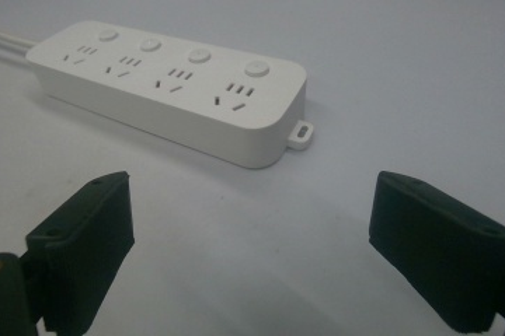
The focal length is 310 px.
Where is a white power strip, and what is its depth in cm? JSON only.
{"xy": [209, 95], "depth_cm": 17.2}
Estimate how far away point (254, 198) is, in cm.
16.3
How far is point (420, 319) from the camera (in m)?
0.119
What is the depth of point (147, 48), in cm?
21.0
